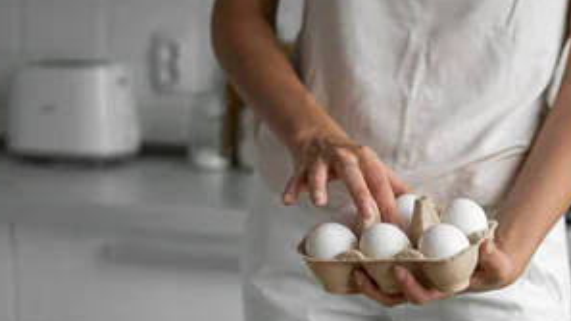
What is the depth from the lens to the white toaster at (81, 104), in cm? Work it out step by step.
Edge pixels: (8, 111), (138, 111)
Physical size parallel to the image plane ≈ 25.8 cm
Apparent size = 138 - 8 = 130 px
Focal length ≈ 1580 px
Depth = focal length × physical size / apparent size = 1580 × 25.8 / 130 = 313.6 cm
